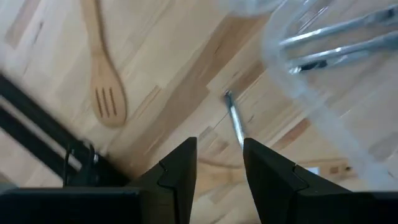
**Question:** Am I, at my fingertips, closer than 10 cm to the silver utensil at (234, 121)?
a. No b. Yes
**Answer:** a.

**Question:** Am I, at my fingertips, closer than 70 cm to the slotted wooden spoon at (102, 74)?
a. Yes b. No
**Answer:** a.

